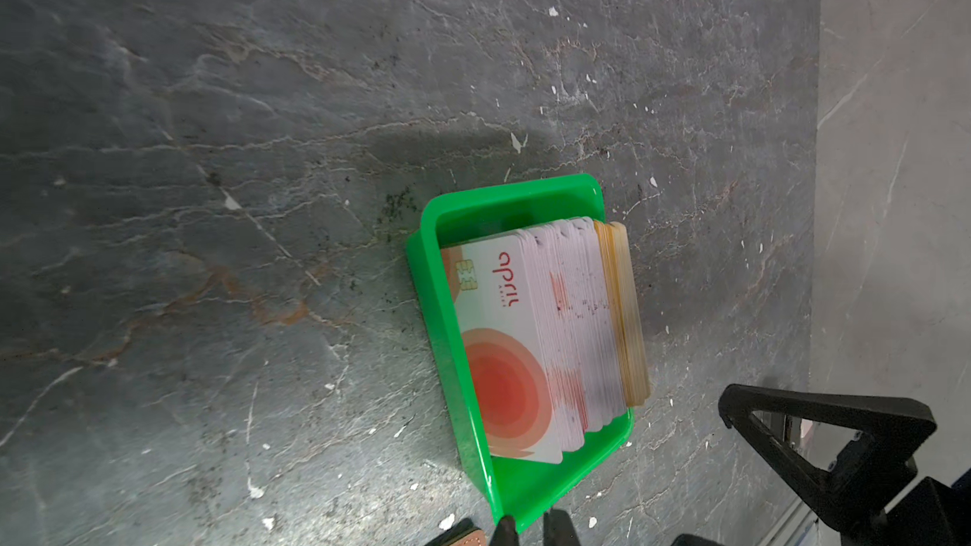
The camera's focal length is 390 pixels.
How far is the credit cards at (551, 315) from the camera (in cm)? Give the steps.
Actual size: about 8.9 cm
Edge pixels: (530, 227), (583, 442)
Apparent size = sqrt((583 - 530)^2 + (442 - 227)^2) = 221 px
Distance = focal length * actual size / apparent size = 390 * 8.9 / 221 = 15.7 cm
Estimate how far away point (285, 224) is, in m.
0.141
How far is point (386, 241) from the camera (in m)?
0.165
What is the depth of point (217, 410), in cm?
13.1
